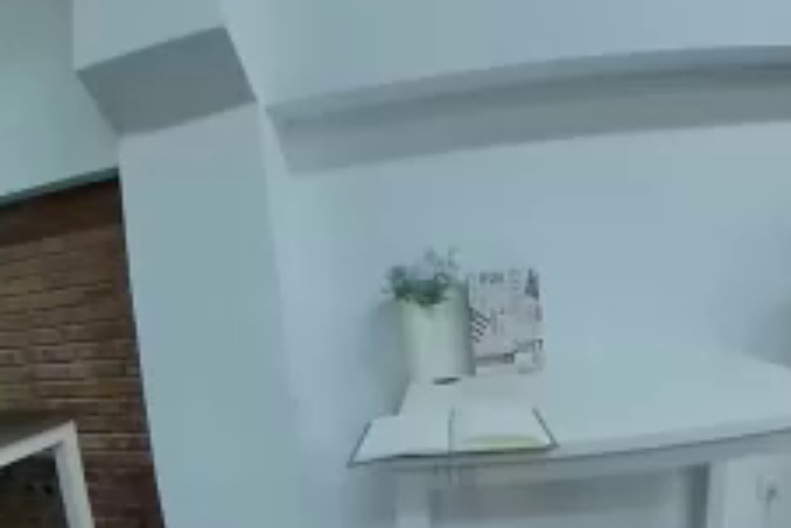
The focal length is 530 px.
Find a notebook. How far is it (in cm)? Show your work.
Position in the image: (481, 428)
Opposite edges: (363, 437), (545, 423)
Apparent span = sqrt((545 - 363)**2 + (437 - 423)**2) = 183 px
Physical span ~ 29.4 cm
Depth = focal length * physical span / apparent span = 530 * 29.4 / 183 = 85.1 cm
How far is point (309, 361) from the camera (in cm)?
137.9
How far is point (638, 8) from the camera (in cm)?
105.4
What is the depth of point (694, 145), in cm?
117.3
